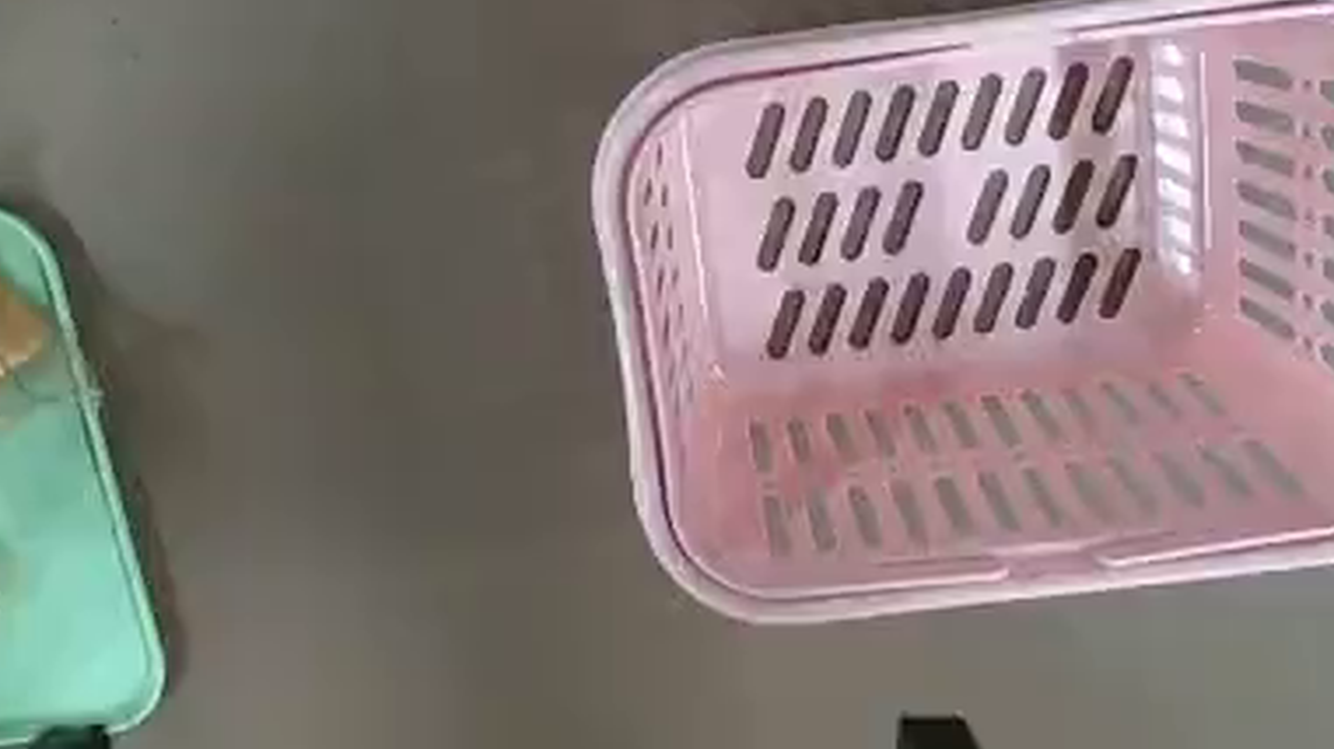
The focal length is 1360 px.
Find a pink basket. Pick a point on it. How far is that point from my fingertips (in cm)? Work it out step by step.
Where the fingertips would meet: at (518, 729), depth ≈ 15.6 cm
Pink basket: at (1059, 299), depth ≈ 58.7 cm
Forward = object depth - fingertip depth = 58.7 - 15.6 = 43.1 cm
Right of the fingertips ≈ 21.1 cm
Down from the fingertips ≈ -3.5 cm
Distance = sqrt(forward^2 + right^2 + down^2) = sqrt(43.1^2 + 21.1^2 + (-3.5)^2) = 48.1 cm
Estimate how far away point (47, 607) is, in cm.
65.2
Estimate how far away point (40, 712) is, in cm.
66.7
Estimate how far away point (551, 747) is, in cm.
65.8
